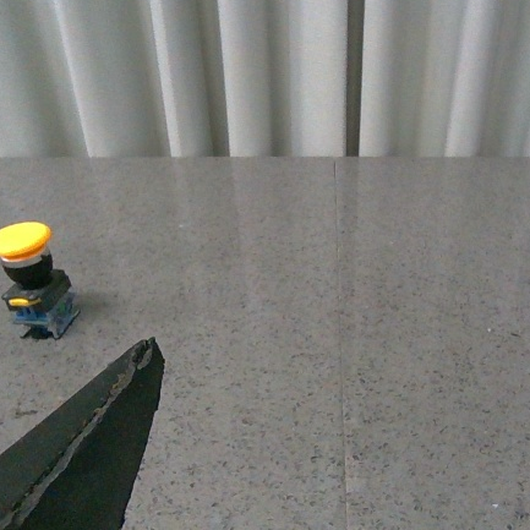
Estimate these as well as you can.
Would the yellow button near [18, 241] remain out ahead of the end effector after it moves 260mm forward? No
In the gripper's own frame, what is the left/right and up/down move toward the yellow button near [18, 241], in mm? 196 to the left, 90 down
